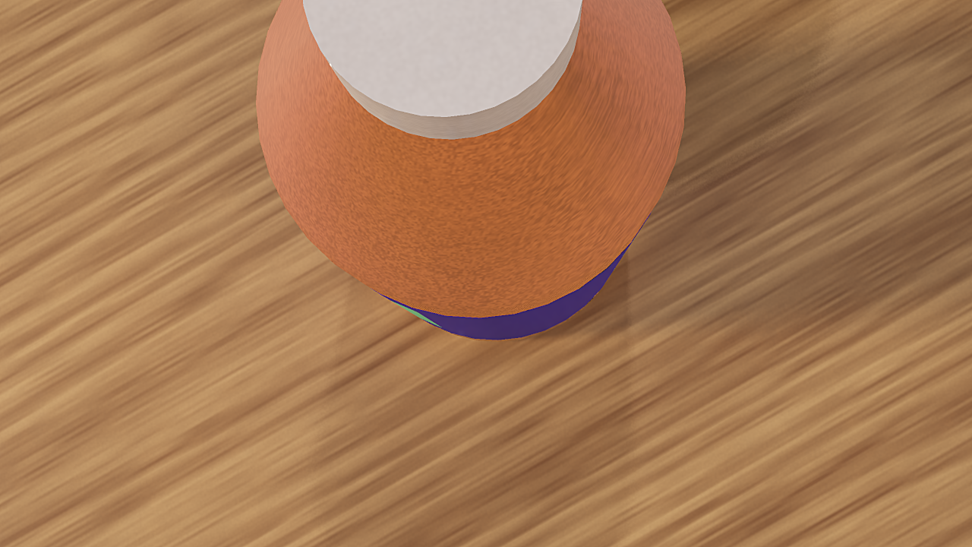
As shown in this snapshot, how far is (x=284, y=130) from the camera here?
193 mm

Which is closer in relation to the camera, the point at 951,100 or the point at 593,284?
the point at 593,284

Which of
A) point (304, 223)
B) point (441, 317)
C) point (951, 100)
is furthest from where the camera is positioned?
point (951, 100)

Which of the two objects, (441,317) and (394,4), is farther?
(441,317)

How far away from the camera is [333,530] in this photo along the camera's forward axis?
1.097ft

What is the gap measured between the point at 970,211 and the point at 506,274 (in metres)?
0.184

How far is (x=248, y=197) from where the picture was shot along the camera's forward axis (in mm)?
342

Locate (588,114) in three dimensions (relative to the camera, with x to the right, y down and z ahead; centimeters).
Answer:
(1.3, -2.0, 17.5)

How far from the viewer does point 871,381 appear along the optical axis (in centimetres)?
33.3

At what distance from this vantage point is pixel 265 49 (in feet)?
0.668

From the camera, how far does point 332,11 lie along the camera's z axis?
144 millimetres

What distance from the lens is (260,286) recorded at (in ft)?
1.116

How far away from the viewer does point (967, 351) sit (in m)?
0.332

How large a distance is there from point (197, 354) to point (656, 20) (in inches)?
7.12

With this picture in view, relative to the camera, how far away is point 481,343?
13.26 inches

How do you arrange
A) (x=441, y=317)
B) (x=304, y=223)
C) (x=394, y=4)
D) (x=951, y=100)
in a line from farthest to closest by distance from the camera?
(x=951, y=100)
(x=441, y=317)
(x=304, y=223)
(x=394, y=4)

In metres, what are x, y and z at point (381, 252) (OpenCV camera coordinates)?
(-0.015, -0.003, 0.192)

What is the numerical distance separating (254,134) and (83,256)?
52 mm

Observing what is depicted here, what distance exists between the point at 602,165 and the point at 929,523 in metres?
0.187

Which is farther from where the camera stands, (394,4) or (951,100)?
(951,100)

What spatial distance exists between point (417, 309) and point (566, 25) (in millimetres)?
86

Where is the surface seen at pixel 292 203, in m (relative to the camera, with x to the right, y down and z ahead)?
(-0.028, -0.010, 0.200)
